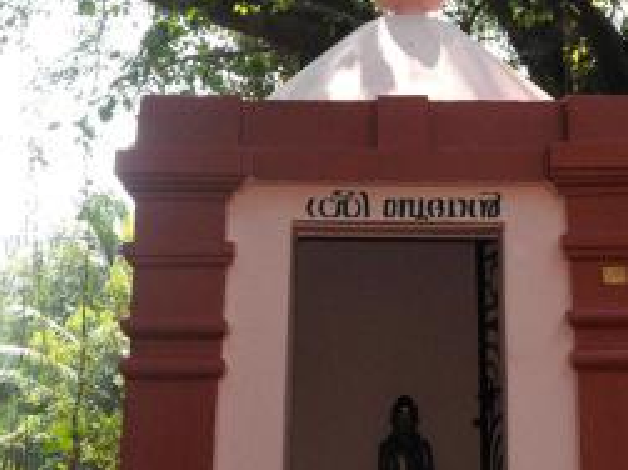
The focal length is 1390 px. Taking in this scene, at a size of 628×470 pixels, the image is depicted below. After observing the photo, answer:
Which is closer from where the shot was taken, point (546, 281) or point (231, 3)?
point (546, 281)

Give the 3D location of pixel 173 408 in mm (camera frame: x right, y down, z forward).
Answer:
(-561, 702, 5793)

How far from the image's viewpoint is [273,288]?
592 cm

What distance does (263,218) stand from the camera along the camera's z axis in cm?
598

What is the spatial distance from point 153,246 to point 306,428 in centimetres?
264

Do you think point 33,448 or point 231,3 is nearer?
point 231,3

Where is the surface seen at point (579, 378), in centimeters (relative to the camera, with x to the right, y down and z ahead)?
(109, 60, 571)

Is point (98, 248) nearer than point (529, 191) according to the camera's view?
No

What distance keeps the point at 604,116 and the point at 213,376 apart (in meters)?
1.95

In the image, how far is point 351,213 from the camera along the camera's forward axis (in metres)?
5.98

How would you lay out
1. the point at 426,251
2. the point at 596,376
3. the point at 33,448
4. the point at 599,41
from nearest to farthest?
the point at 596,376 < the point at 426,251 < the point at 599,41 < the point at 33,448

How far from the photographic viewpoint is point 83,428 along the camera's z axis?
11.9 meters

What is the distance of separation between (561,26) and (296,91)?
5068 mm

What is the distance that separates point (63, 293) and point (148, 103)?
25.4m

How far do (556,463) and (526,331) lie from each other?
55 cm

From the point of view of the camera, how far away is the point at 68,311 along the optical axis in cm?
2917

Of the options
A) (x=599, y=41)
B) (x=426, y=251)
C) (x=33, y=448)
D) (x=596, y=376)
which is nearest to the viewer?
(x=596, y=376)

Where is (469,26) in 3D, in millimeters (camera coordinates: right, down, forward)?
(1410, -1907, 12574)

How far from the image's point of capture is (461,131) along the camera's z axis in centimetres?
597

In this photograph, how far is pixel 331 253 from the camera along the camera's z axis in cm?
811

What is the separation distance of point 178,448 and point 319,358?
257cm

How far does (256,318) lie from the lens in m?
5.89

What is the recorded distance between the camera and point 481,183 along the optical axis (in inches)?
233
